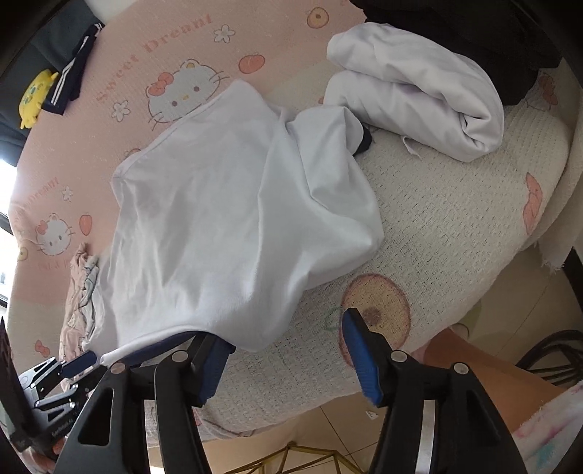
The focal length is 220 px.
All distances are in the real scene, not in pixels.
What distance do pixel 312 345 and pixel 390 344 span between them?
2.16 inches

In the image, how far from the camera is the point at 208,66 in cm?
37.0

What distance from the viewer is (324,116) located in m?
0.174

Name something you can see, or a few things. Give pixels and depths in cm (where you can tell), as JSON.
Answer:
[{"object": "folded white garment", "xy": [419, 98], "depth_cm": 12.7}, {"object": "shirt", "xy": [219, 219]}]

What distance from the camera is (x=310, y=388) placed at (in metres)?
0.136

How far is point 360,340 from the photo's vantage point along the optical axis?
0.088 m

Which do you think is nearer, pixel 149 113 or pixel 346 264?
pixel 346 264

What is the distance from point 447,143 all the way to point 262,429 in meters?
0.276

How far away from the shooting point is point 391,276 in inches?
5.71

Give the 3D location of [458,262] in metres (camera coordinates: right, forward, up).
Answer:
(0.121, 0.127, -0.011)

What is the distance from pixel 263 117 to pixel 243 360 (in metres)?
0.266

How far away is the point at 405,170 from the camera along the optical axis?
0.166 metres

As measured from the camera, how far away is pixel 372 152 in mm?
185

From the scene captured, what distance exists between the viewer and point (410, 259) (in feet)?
0.470

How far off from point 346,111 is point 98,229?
513 mm

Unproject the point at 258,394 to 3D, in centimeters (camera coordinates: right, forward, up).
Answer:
(-2.4, 14.6, -11.4)

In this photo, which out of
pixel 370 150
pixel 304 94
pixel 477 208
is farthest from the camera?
pixel 304 94

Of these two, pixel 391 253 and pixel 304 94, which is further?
pixel 304 94
